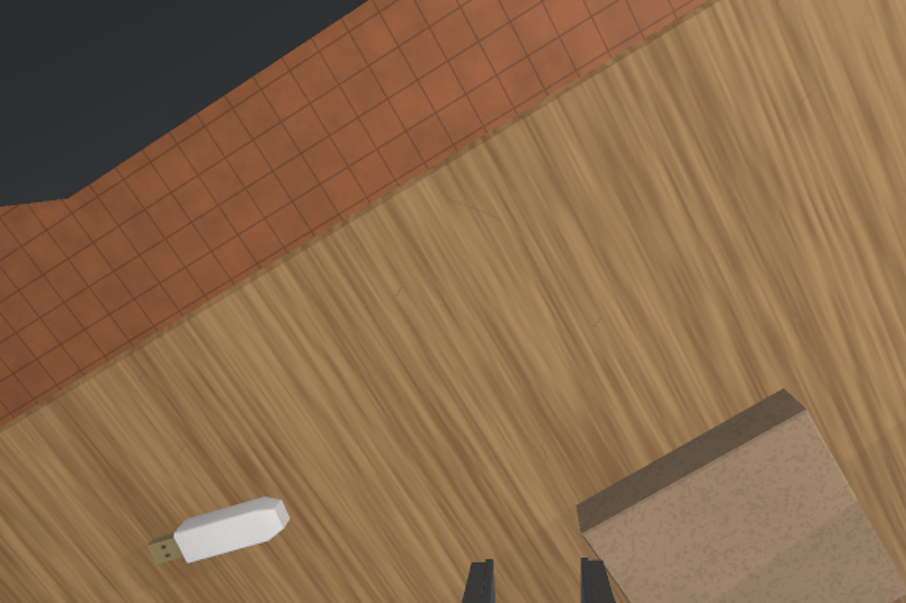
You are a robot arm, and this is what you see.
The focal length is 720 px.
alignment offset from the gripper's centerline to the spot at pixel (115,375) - left by 14.3 centimetres, up by 2.0 centimetres
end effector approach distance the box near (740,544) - 6.4 centimetres
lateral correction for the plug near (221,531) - left by 10.8 centimetres
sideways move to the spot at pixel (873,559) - right by 11.2 centimetres
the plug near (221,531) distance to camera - 24.9 centimetres
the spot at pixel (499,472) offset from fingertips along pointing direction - 8.5 centimetres
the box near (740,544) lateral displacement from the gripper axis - right by 6.8 centimetres
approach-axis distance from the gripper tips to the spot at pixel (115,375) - 8.5 centimetres
